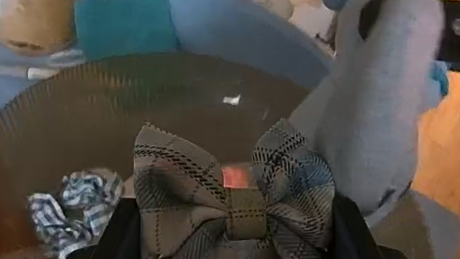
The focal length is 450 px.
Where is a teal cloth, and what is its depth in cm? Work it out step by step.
Pixel: (134, 23)
Edges: (77, 32), (171, 18)
Size in pixels = √((171 - 77)² + (32 - 18)²) = 95 px
True size ≈ 9.8 cm
Distance = focal length · true size / size in pixels = 450 · 9.8 / 95 = 46.4 cm
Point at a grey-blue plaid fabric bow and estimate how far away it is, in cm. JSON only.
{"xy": [208, 237], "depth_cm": 10.8}
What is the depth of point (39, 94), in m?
0.276
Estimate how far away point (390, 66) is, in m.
0.113
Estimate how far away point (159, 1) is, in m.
0.454
